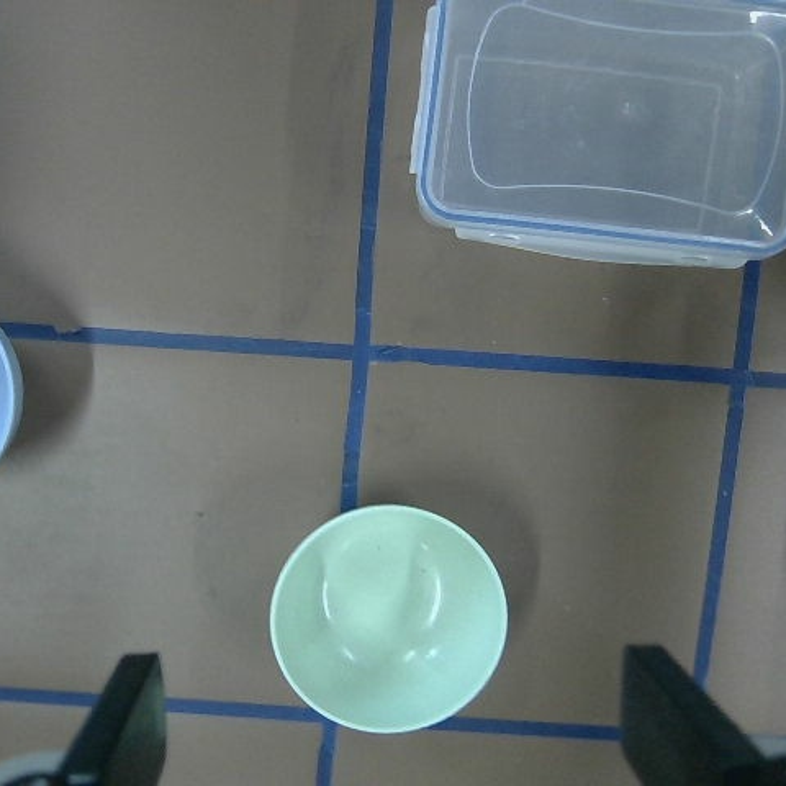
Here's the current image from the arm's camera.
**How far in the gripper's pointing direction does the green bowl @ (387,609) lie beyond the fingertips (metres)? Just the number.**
0.31

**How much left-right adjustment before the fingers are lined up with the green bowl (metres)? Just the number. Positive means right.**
+0.02

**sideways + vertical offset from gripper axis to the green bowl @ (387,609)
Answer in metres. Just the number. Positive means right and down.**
[+0.02, +0.11]

